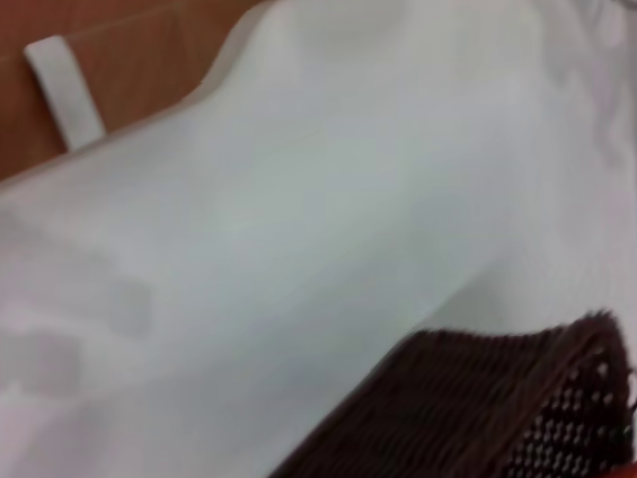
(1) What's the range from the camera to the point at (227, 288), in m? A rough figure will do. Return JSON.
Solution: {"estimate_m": 0.28}
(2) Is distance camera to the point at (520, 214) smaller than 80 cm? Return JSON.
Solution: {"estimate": true}
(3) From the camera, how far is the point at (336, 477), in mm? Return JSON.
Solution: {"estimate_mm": 279}
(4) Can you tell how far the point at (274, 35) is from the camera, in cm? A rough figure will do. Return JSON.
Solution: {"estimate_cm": 29}
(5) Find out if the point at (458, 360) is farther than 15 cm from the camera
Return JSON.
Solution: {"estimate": true}
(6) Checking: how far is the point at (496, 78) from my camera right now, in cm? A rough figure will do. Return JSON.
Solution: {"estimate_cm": 43}
